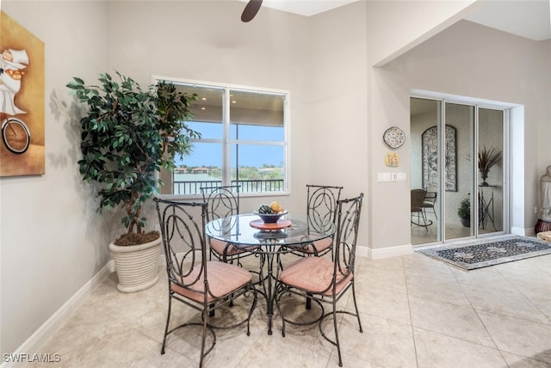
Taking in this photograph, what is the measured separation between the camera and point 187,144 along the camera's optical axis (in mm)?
2711

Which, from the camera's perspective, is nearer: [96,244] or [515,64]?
[96,244]

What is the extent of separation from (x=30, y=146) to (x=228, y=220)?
153 cm

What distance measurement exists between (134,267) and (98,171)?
101cm

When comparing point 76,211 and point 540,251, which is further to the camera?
point 540,251

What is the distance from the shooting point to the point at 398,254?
3326mm

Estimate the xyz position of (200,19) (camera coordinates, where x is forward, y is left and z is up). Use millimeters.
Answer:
(3150, 1025, 2243)

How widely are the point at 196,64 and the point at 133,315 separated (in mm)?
3023

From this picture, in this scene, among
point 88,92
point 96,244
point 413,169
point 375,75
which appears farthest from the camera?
point 413,169

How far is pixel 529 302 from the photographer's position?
2.16 m

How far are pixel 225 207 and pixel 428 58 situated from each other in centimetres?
374

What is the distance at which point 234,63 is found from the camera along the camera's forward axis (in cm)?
333

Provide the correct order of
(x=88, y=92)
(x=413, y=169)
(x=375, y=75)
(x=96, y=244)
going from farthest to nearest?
(x=413, y=169), (x=375, y=75), (x=96, y=244), (x=88, y=92)

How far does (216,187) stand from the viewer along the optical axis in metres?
3.06

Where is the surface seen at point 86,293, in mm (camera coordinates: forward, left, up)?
(2260, 1844, -1071)

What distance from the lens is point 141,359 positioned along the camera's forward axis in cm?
151

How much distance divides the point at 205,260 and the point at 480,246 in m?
4.35

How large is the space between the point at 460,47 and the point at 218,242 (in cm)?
465

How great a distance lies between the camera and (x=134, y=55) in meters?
2.91

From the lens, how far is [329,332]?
1768mm

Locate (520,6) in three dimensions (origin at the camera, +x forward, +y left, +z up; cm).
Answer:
(339, -358, 260)

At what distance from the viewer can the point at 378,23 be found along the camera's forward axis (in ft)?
9.74

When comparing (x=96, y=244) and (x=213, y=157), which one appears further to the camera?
(x=213, y=157)
